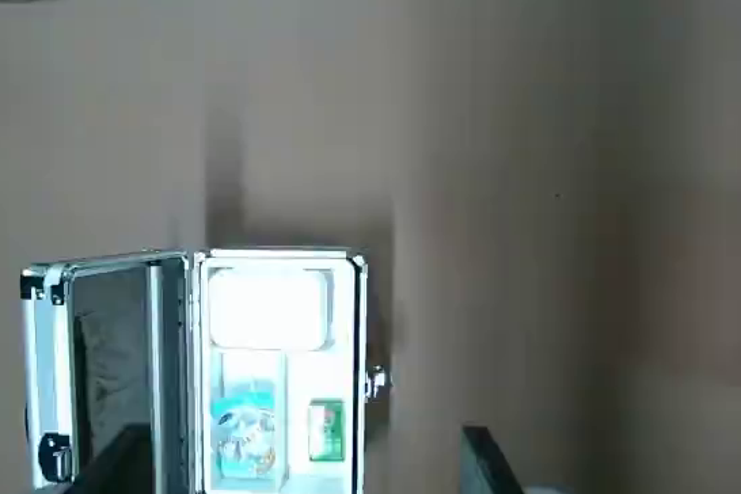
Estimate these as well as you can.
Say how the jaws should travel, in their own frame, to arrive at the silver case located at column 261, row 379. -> left: 0.074 m, then down: 0.111 m, then forward: 0.358 m
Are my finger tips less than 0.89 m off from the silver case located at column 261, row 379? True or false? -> true
